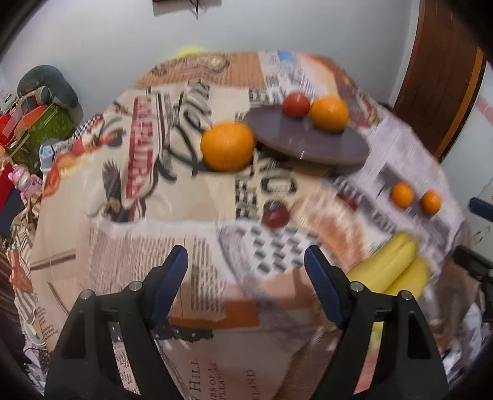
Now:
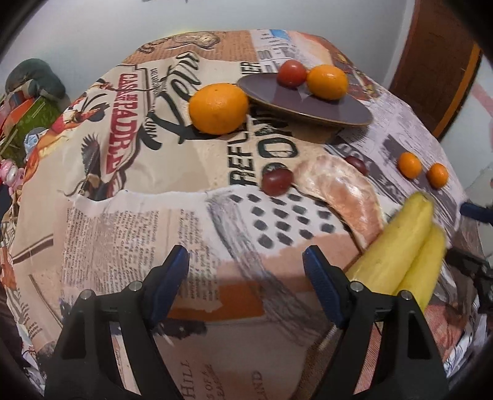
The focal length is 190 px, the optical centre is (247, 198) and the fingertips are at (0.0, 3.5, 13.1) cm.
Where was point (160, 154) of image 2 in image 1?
[175, 186]
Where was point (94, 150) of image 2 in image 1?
[114, 176]
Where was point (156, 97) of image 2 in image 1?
[170, 127]
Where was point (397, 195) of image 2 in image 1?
[386, 225]
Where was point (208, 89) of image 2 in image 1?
[218, 128]
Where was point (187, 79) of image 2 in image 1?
[199, 108]
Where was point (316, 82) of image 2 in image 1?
[318, 116]
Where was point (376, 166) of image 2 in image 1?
[368, 198]
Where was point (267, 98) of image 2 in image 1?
[272, 133]
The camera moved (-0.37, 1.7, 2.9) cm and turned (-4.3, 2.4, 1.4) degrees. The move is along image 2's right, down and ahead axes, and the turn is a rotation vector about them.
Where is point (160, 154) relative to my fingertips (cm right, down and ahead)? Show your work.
Same point in image 1: (175, 186)
Lens distortion: too large to triangulate
Estimated depth ≈ 16.6 cm
Right of the camera ≈ -8.4 cm
Down from the camera ≈ -4.3 cm
From the fingertips = (right, down, depth) − fingertips = (-8.4, -4.3, 16.6) − (0.0, 3.5, 13.1) = (-8.4, -7.8, 3.5) cm
Between the fingers? no
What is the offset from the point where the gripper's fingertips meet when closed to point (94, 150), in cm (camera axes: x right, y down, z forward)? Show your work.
Same point in image 1: (114, 176)
Lens distortion: too large to triangulate
Estimated depth ≈ 16.0 cm
Right of the camera ≈ -17.6 cm
Down from the camera ≈ -5.6 cm
From the fingertips = (right, down, depth) − fingertips = (-17.6, -5.6, 16.0) − (0.0, 3.5, 13.1) = (-17.6, -9.1, 2.9) cm
Between the fingers? no
